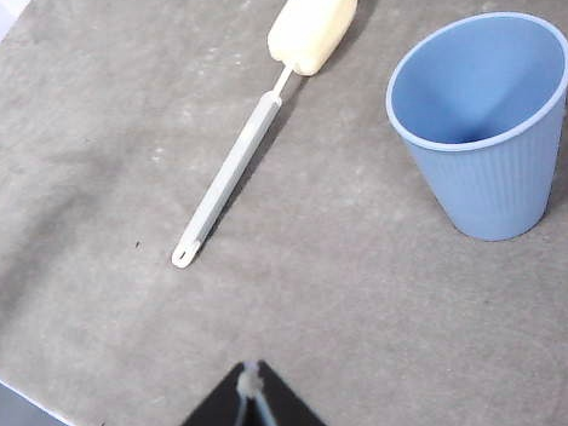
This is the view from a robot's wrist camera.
Prompt: width of the cup near x=475, y=102 in cm?
Response: 8.0 centimetres

Prompt: How long is the cup near x=475, y=102 in cm?
Response: 11.3 centimetres

